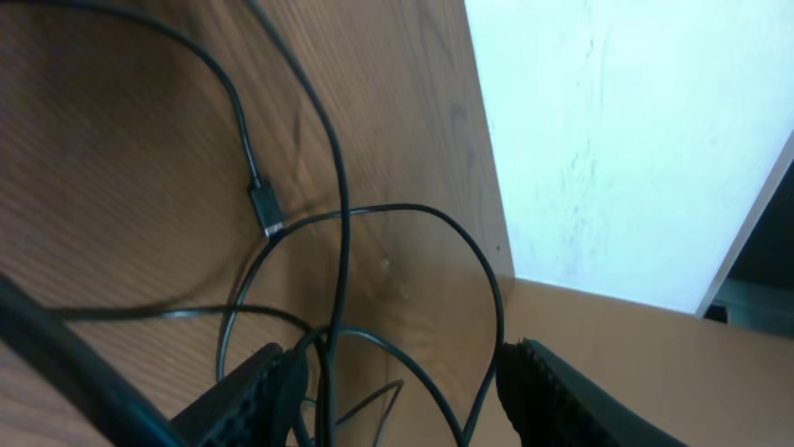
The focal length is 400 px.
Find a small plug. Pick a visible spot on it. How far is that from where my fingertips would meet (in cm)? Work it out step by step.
Where the fingertips would meet: at (396, 366), depth ≈ 9.5 cm
Small plug: at (261, 190), depth ≈ 25.6 cm
Forward = object depth − fingertip depth = 25.6 − 9.5 = 16.1 cm
Right of the fingertips ≈ -8.8 cm
Down from the fingertips ≈ -5.5 cm
Total distance = √(forward² + right² + down²) = √(16.1² + (-8.8)² + (-5.5)²) = 19.2 cm
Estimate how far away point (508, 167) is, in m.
0.677
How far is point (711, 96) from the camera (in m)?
0.464
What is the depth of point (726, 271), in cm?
67.1
